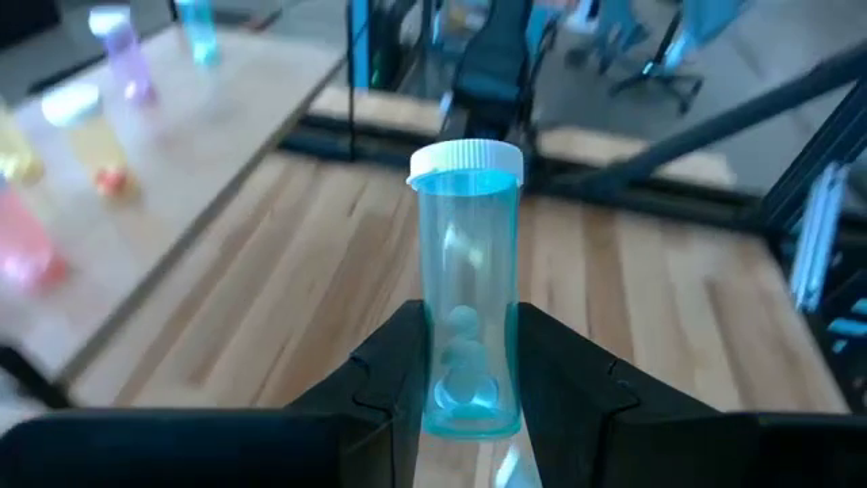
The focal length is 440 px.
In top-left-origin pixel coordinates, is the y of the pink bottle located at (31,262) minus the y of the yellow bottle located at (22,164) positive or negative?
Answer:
Positive
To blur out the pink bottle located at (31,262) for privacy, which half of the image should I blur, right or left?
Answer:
Left
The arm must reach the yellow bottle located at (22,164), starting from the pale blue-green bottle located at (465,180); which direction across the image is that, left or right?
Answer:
Left
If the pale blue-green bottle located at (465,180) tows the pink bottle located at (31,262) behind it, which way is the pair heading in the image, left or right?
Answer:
Right
